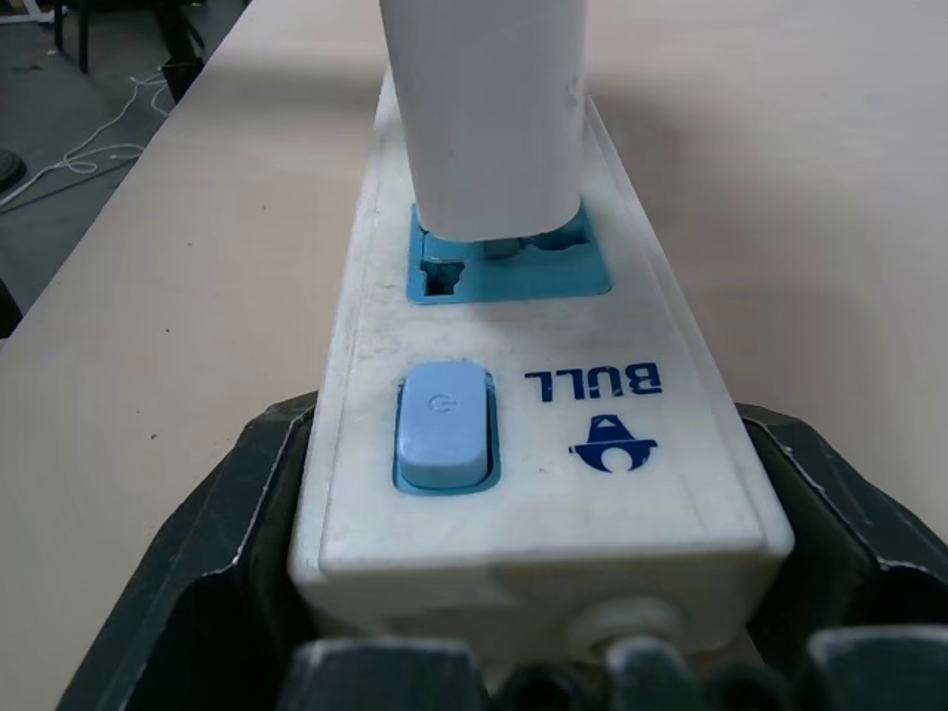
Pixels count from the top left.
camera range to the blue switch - 2.6 inches
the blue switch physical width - 0.4 inches
